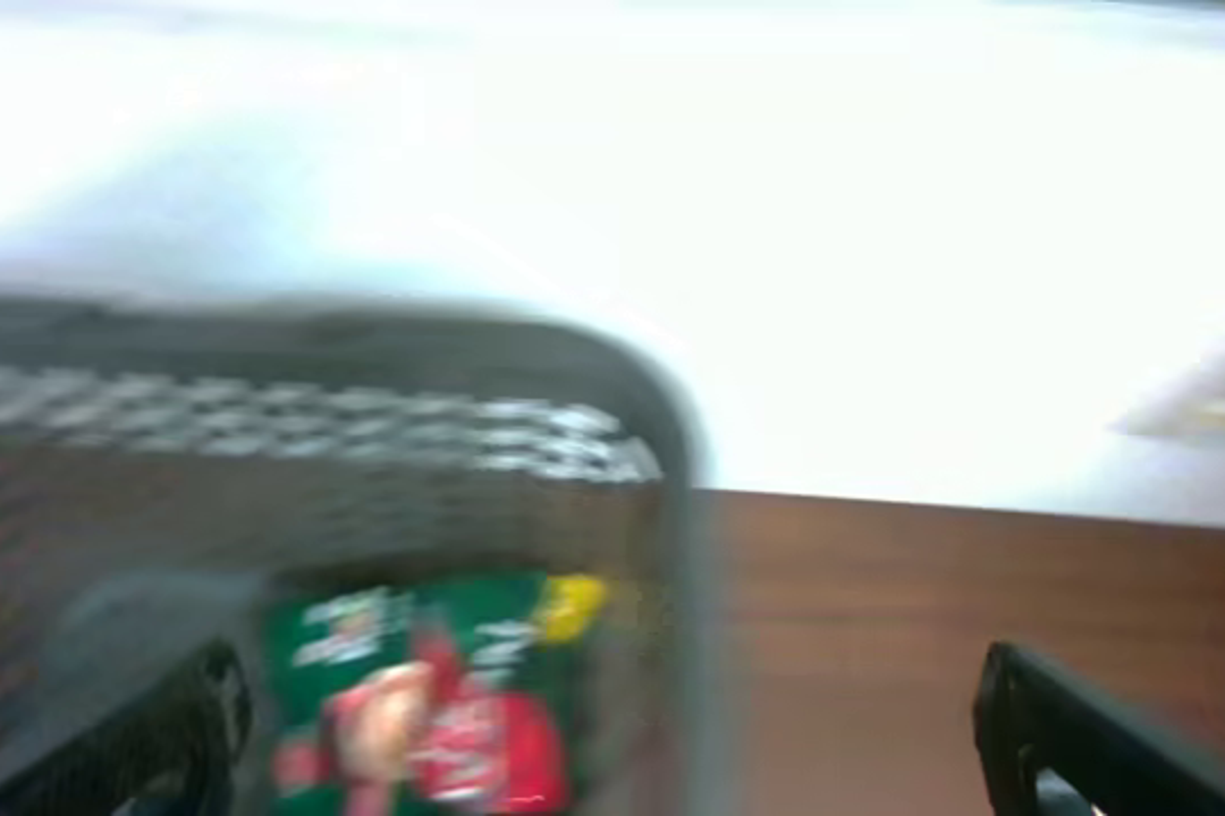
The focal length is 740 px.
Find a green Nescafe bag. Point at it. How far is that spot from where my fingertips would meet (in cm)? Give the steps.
Where the fingertips would meet: pixel (611, 676), depth ~ 9.5 cm
Green Nescafe bag: pixel (425, 672), depth ~ 43.3 cm
Forward = object depth - fingertip depth = 43.3 - 9.5 = 33.8 cm
Right of the fingertips ~ -11.0 cm
Down from the fingertips ~ 12.2 cm
Total distance = sqrt(forward**2 + right**2 + down**2) = sqrt(33.8**2 + (-11.0)**2 + 12.2**2) = 37.6 cm
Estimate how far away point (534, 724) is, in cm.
42.9
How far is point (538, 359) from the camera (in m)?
0.344
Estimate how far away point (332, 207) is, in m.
0.390
